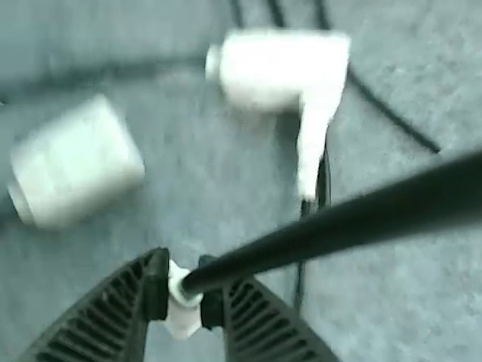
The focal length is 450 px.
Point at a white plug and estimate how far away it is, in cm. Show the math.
Pixel: (268, 71)
Edges: (223, 89), (331, 118)
Size in the image = sqrt((331 - 223)^2 + (118 - 89)^2) = 112 px
Actual size ≈ 4.5 cm
Depth = focal length * actual size / size in the image = 450 * 4.5 / 112 = 18.1 cm
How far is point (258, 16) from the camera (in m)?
0.210
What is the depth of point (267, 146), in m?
0.198
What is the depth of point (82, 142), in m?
0.189
